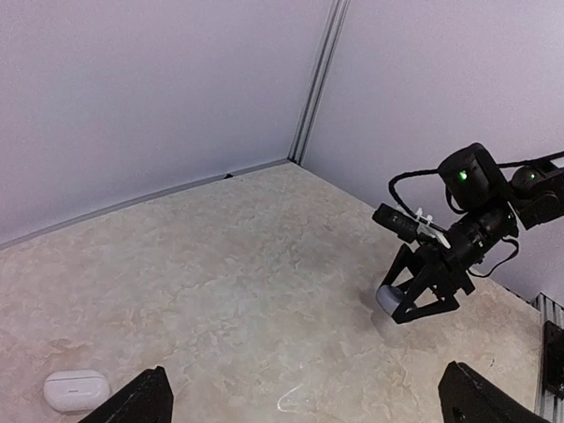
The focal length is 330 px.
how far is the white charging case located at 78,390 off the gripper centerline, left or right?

0.201 m left.

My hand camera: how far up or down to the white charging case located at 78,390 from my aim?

0.146 m down.

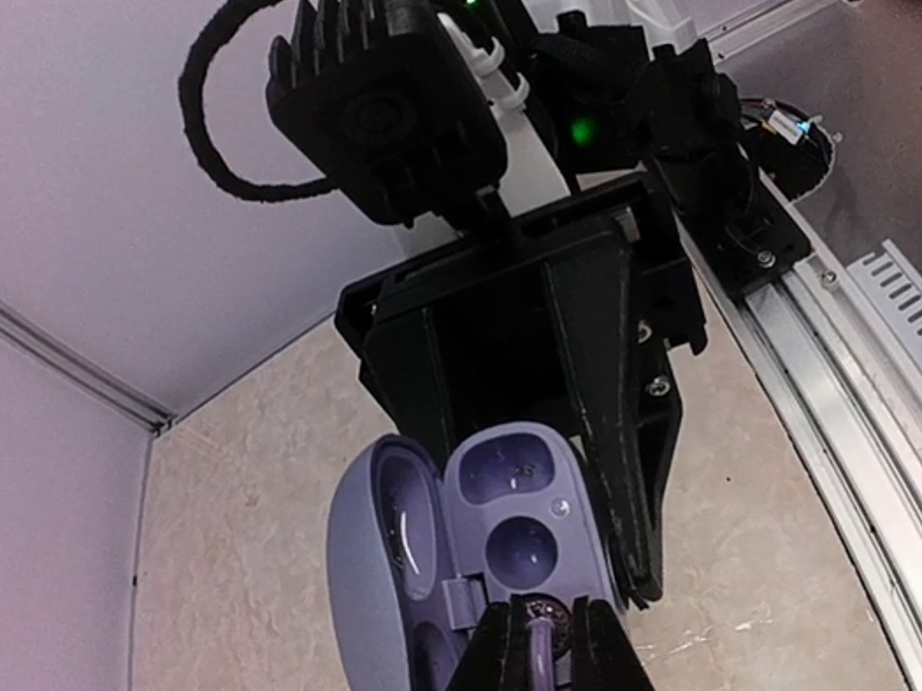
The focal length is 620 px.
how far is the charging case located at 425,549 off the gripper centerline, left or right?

0.022 m left.

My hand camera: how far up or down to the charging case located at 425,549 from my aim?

0.003 m up.

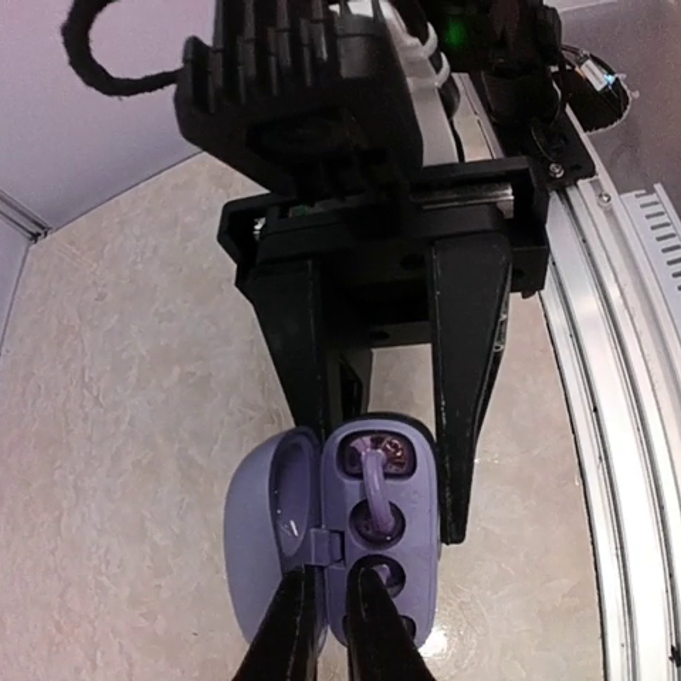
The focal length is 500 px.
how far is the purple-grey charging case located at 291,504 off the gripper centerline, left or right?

0.008 m left.

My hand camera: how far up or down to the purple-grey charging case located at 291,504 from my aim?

0.007 m up.

